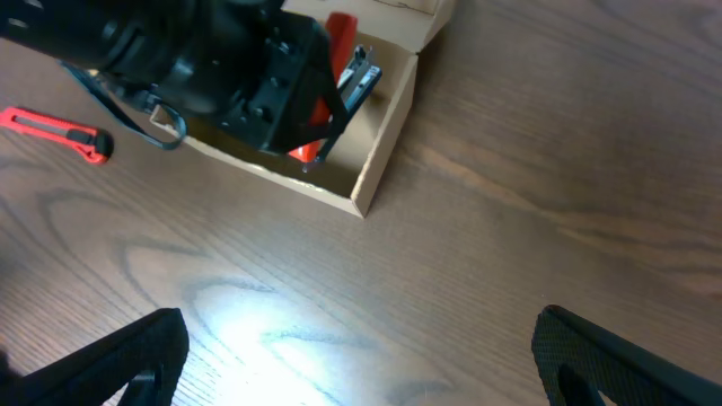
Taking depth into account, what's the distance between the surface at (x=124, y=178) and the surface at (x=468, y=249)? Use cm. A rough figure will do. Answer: 38 centimeters
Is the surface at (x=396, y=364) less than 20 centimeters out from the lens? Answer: no
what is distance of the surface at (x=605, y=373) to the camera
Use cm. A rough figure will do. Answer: 7 centimeters.
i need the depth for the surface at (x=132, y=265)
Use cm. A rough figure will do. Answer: 39 centimeters from the camera.
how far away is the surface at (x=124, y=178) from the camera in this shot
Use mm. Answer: 411 millimeters, roughly.
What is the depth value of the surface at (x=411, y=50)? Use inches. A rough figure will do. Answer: The depth is 12 inches.
